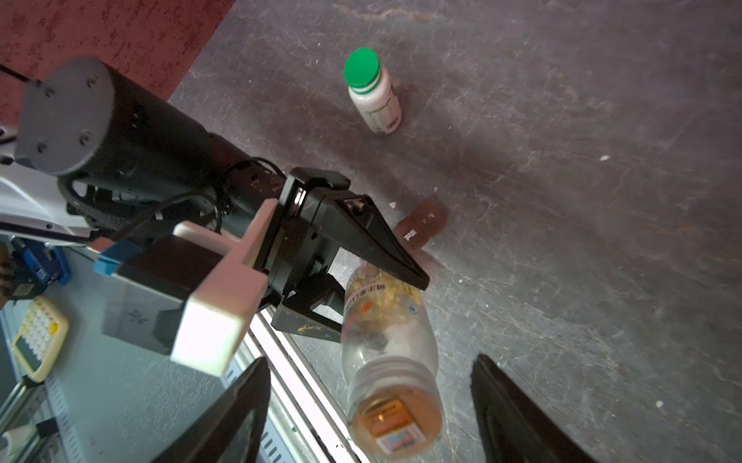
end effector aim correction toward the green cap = 1mm left, 102mm up
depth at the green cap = 275mm
